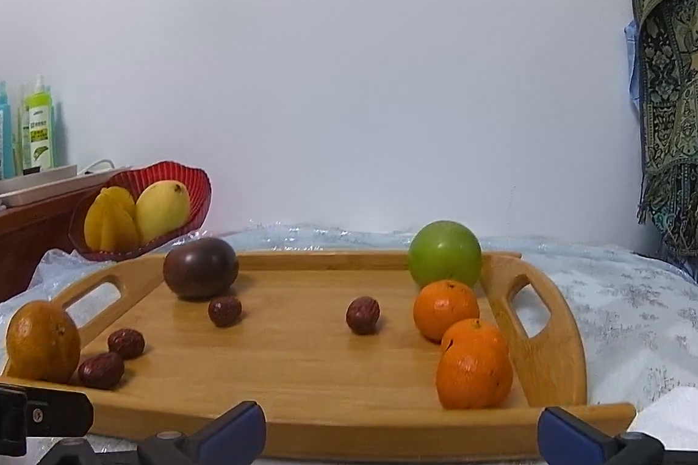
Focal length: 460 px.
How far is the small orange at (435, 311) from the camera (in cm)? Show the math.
True size ≈ 4.1 cm
Edges: (415, 324), (471, 289)
Apparent size = sqrt((471 - 415)^2 + (324 - 289)^2) = 66 px
Depth = focal length * true size / apparent size = 460 * 4.1 / 66 = 28.6 cm
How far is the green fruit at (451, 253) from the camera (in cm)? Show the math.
True size ≈ 5.5 cm
Edges: (408, 253), (481, 253)
Apparent size = 481 - 408 = 73 px
Depth = focal length * true size / apparent size = 460 * 5.5 / 73 = 34.7 cm
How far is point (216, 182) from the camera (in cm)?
74.9
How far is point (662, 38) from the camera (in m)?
0.583
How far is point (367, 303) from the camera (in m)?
0.299
